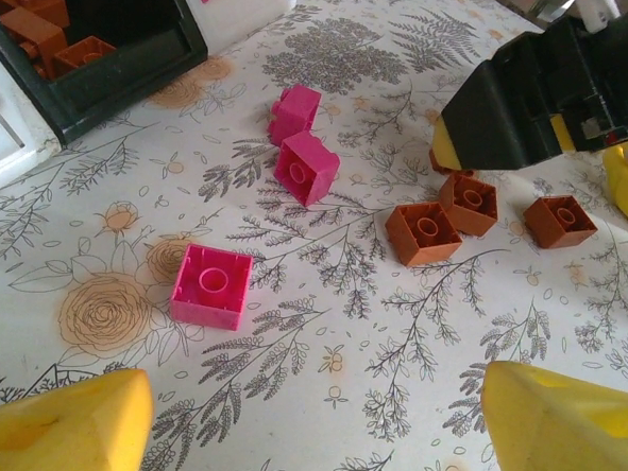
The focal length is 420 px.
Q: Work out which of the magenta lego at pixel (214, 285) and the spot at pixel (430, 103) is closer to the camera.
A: The magenta lego at pixel (214, 285), it seems.
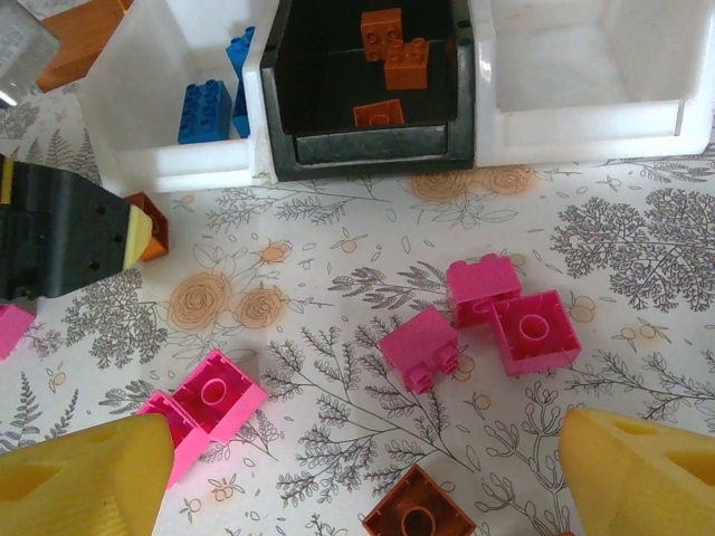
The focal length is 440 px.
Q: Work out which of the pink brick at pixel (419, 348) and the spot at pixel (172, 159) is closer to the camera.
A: The pink brick at pixel (419, 348), it seems.
